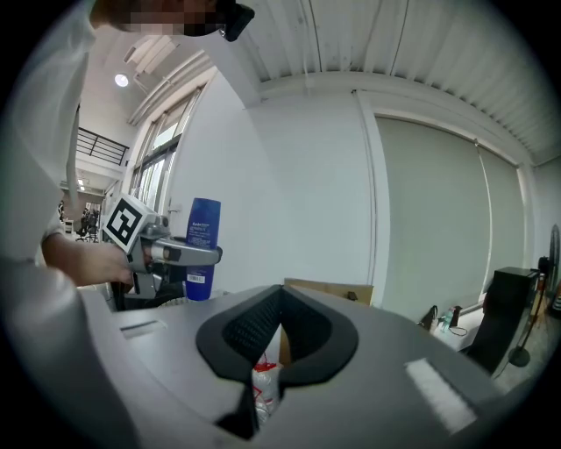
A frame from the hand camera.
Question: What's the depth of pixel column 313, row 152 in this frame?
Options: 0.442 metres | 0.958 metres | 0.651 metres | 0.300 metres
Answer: 0.958 metres

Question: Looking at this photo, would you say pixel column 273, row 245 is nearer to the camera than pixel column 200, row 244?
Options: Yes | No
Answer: No

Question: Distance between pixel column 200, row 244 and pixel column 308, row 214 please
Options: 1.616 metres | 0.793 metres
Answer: 0.793 metres

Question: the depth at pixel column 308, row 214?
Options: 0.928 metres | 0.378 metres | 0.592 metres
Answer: 0.928 metres

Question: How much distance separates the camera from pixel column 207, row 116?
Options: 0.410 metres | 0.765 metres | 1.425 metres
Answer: 1.425 metres

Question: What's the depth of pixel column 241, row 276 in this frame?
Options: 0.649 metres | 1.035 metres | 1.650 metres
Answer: 1.035 metres

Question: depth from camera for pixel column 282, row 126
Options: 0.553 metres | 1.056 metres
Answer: 1.056 metres

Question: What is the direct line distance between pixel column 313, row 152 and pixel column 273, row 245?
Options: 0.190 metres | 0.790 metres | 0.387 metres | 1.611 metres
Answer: 0.790 metres

